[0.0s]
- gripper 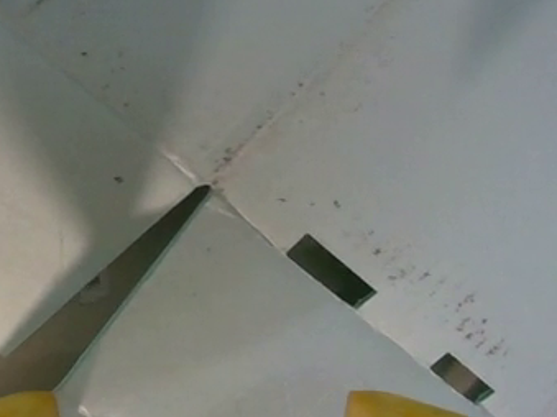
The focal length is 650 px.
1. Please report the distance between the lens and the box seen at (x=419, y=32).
About 108mm
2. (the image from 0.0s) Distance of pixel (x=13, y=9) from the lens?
About 80mm
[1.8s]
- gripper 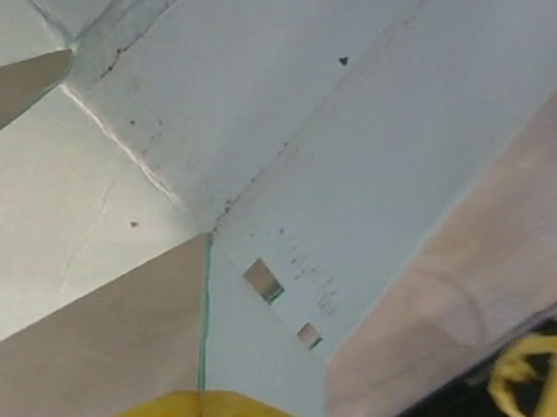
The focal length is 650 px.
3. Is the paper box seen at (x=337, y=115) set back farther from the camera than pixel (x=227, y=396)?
Yes
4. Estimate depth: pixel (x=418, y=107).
About 205mm
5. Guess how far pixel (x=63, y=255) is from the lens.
About 138mm
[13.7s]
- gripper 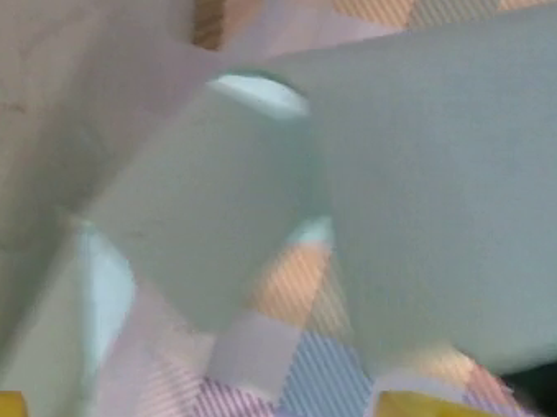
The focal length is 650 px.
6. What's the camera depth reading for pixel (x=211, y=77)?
About 360mm
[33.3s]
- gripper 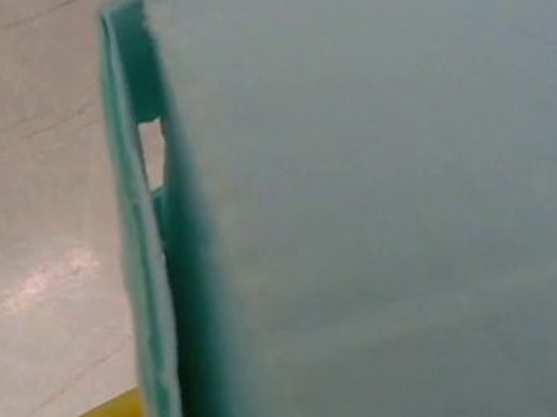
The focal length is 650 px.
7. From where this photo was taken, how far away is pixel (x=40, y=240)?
About 192mm
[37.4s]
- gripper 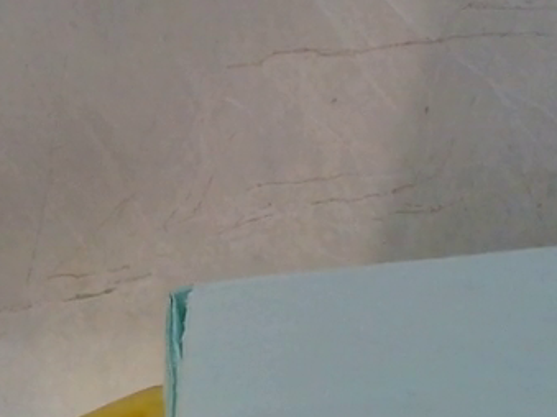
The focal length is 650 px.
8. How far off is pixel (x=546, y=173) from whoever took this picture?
About 155mm
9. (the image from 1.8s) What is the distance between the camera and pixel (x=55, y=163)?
About 124mm
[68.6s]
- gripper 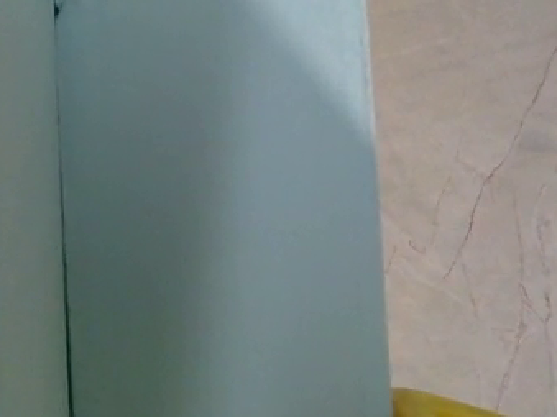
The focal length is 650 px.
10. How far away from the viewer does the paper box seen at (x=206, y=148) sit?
About 79mm
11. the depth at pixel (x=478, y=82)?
About 176mm
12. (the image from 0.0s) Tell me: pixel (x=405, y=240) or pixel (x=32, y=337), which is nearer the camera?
Pixel (x=32, y=337)
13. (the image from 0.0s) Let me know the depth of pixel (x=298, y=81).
About 102mm
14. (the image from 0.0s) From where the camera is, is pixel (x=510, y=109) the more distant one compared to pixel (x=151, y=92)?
Yes
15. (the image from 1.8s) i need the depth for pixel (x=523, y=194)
About 314mm
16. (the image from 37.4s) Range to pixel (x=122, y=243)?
About 128mm
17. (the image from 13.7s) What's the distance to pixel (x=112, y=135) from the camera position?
About 258mm
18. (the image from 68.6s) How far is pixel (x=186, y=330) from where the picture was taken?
About 77mm
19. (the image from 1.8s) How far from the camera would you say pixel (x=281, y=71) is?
About 154mm
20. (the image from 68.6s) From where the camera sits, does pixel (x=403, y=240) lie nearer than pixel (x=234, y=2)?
No
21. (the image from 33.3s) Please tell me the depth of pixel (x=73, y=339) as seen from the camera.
About 213mm
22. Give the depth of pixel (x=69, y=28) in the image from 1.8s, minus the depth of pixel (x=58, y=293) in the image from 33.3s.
-92mm
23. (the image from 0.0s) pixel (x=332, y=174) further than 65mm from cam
Yes
